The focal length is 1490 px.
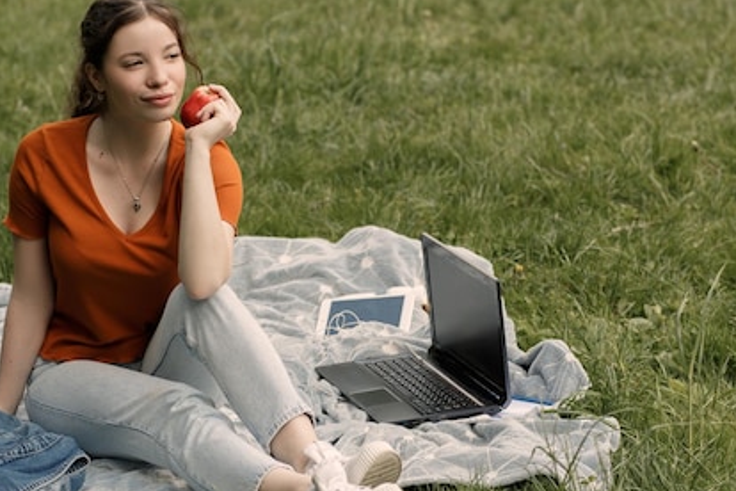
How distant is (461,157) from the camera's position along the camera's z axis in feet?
20.0

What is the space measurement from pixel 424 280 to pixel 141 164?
1.41 m

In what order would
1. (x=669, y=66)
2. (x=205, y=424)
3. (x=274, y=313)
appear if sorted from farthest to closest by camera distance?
(x=669, y=66), (x=274, y=313), (x=205, y=424)

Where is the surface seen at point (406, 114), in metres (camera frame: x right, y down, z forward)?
(0.17, -0.59, 6.69)

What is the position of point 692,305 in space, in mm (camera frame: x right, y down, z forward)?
(1031, 189, 4756)

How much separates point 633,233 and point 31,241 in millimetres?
2279

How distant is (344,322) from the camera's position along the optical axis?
496 cm

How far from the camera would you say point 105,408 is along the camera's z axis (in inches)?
152

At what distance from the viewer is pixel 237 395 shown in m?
3.72

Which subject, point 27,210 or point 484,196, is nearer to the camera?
point 27,210

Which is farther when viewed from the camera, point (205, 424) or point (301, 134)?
point (301, 134)

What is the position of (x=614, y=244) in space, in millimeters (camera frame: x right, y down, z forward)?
(871, -3, 5289)

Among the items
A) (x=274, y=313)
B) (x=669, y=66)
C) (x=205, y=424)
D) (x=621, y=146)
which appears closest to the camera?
(x=205, y=424)

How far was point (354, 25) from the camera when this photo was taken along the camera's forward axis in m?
7.92

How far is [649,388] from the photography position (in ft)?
13.6

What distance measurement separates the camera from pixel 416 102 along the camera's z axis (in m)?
6.84

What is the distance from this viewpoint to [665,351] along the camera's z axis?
447cm

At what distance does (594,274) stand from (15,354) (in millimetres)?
2014

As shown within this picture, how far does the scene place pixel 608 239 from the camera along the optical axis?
5.34m

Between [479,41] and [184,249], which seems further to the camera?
[479,41]

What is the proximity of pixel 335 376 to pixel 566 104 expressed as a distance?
8.65 ft

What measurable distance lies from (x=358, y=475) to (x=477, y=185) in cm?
255

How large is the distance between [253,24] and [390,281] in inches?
134
